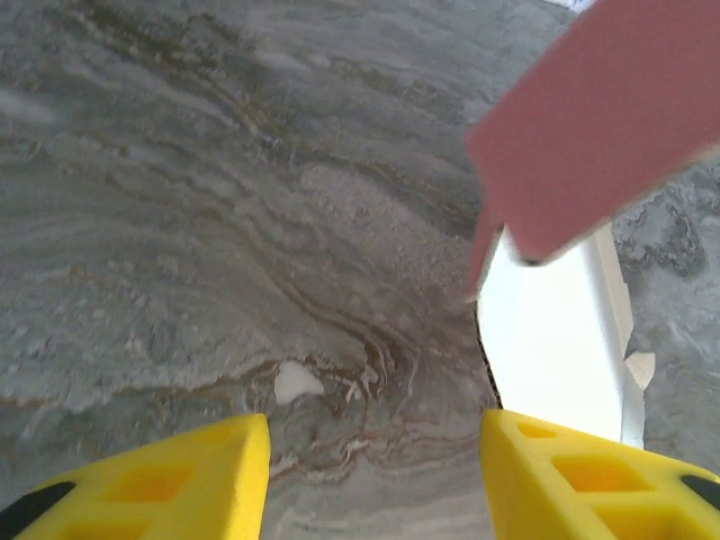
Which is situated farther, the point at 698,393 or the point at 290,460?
the point at 698,393

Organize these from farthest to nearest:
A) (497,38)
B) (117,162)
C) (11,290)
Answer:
(497,38) → (117,162) → (11,290)

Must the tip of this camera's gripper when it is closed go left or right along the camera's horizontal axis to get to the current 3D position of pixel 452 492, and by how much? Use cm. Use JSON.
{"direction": "right", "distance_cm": 3.8}

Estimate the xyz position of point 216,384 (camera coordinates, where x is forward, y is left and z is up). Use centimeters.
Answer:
(17.6, 6.0, -4.5)

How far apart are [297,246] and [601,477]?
178 mm

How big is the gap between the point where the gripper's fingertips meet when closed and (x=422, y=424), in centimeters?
12.2

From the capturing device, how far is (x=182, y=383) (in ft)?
0.562

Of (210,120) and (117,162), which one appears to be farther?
(210,120)

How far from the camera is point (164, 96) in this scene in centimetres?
23.9

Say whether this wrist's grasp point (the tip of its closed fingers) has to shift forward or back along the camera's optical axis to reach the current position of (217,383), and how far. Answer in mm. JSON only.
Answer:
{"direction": "forward", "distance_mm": 84}

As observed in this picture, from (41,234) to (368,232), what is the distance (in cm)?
15.3

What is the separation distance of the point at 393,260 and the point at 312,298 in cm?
5.7

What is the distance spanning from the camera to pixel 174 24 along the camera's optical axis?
0.889 ft

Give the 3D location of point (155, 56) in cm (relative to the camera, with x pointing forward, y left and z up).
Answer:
(25.1, 12.0, 12.3)

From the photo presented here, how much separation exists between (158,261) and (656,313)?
1.139ft

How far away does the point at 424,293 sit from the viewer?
24.7 cm

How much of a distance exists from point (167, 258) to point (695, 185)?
567 mm

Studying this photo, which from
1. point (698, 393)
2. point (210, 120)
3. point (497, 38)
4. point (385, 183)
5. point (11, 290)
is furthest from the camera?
point (497, 38)

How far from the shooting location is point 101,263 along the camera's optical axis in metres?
0.181

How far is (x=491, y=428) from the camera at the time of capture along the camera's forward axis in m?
0.085

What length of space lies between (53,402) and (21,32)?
0.192 meters

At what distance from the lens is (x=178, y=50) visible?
0.857 ft

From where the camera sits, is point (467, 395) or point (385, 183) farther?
point (385, 183)

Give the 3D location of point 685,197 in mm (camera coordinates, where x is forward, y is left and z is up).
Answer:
(472, -346, 79)

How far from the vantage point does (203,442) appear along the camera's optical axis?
0.250 feet

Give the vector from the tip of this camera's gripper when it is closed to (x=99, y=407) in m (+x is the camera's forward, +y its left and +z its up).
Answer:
(0.063, 0.096, -0.014)

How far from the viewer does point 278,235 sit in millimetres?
225
